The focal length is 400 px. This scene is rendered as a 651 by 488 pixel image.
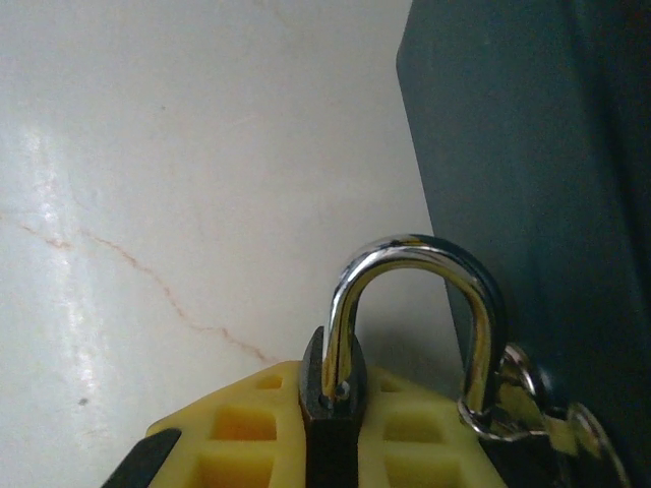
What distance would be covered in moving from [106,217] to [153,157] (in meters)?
0.021

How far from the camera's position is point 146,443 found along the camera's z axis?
0.060 m

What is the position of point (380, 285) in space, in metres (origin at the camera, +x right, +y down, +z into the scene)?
(0.015, 0.011, 0.106)

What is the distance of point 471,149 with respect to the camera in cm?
7.1

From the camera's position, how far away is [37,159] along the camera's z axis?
110 mm

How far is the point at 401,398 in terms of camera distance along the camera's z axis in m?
0.075

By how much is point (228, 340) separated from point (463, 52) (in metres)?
0.087

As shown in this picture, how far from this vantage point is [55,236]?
0.110 metres

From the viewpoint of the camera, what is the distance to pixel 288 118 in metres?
0.106

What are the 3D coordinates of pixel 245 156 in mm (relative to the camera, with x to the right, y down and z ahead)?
(-21, -24, 107)

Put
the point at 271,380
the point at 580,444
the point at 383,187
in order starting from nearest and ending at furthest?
the point at 580,444, the point at 271,380, the point at 383,187

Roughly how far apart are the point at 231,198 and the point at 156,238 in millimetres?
23

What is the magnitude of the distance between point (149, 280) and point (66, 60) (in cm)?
6.5

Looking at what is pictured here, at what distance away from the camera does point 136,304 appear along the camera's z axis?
109 millimetres

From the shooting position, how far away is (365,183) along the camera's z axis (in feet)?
0.347

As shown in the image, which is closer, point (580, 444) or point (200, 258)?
point (580, 444)

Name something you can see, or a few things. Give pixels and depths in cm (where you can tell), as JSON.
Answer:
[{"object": "padlock", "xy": [331, 438], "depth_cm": 6.4}, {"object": "metal ring", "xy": [504, 408]}, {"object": "silvery shackle", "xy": [407, 255], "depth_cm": 5.9}]

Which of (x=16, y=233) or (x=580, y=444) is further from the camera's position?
(x=16, y=233)
